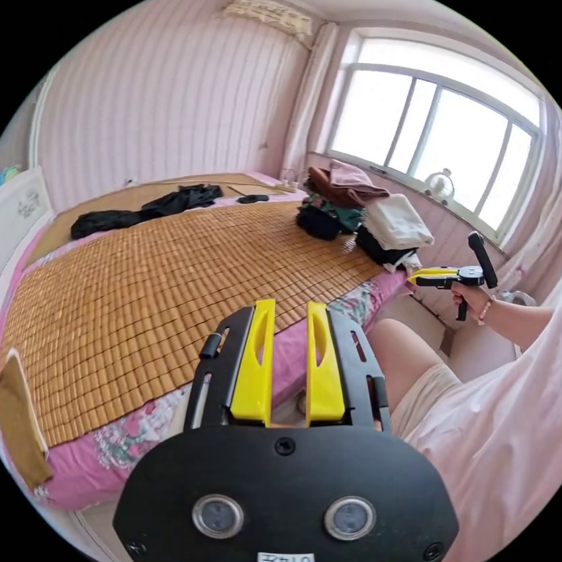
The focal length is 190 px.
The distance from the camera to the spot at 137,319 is 17 in.
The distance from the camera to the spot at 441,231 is 54 in.
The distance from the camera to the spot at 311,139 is 84 in.
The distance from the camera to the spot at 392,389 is 13 in.
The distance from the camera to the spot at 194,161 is 71 in.
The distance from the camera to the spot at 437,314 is 64 in.
